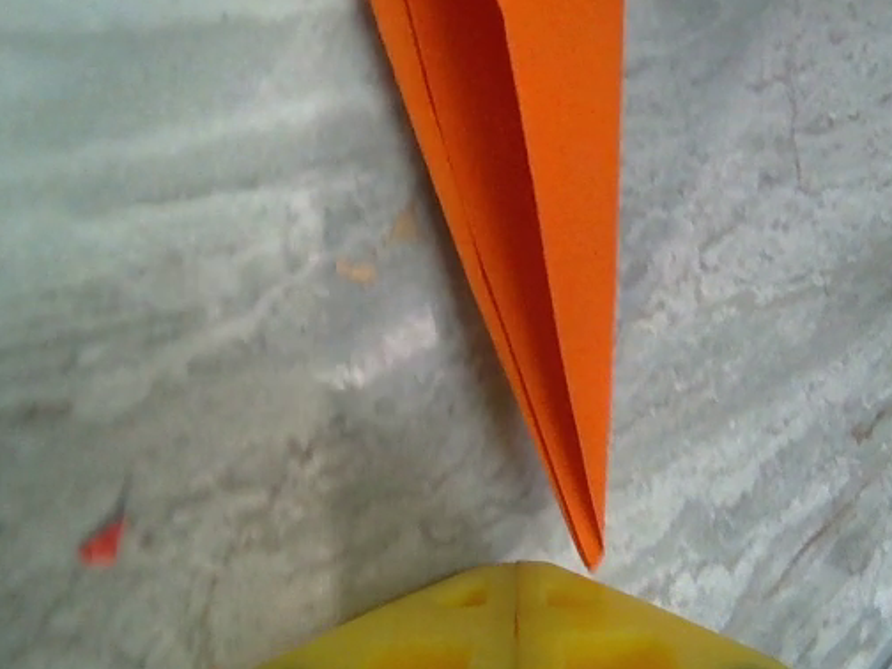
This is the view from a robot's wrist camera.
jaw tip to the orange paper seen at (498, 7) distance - 73 millimetres
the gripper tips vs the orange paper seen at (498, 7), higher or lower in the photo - lower
